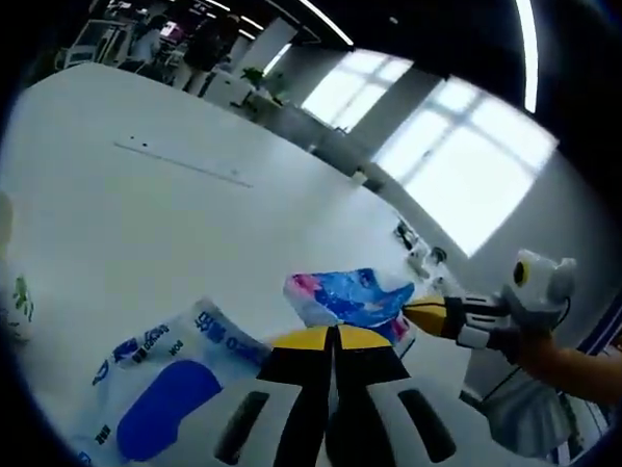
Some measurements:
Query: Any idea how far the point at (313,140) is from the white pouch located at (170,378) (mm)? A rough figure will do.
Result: Taking depth into account, the point at (313,140) and the white pouch located at (170,378) are 2264 millimeters apart.
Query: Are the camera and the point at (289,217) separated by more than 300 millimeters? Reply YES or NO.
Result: YES.
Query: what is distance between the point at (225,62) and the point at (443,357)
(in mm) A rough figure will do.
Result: The point at (225,62) and the point at (443,357) sit about 5435 millimeters from each other.
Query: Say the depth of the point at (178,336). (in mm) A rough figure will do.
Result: The point at (178,336) has a depth from the camera of 138 millimeters.
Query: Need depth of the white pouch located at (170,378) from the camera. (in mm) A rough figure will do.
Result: The white pouch located at (170,378) sits 108 millimeters from the camera.
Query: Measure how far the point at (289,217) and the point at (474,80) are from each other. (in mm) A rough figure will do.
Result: The real-world distance between the point at (289,217) and the point at (474,80) is approximately 3093 millimeters.
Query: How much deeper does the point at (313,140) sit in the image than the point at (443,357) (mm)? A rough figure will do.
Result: Seen from the camera, the point at (313,140) lies further off than the point at (443,357) by about 1724 millimeters.
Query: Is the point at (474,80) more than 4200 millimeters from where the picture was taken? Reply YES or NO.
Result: NO.
